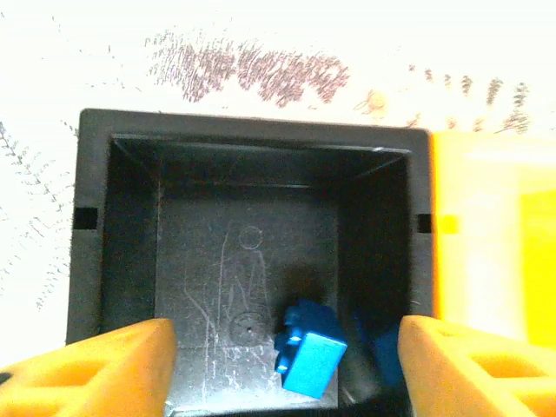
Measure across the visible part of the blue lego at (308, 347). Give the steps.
True size ≈ 4.5 cm
Edge pixels: (291, 390), (325, 306)
Size in pixels = sqrt((325 - 291)^2 + (390 - 306)^2) = 91 px
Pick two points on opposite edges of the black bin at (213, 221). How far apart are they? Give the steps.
True size ≈ 11.7 cm
Edge pixels: (71, 258), (430, 281)
Size in pixels = sqrt((430 - 71)^2 + (281 - 258)^2) = 360 px
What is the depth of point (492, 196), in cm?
20.7
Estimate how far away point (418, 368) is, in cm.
8.3
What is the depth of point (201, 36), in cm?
19.2
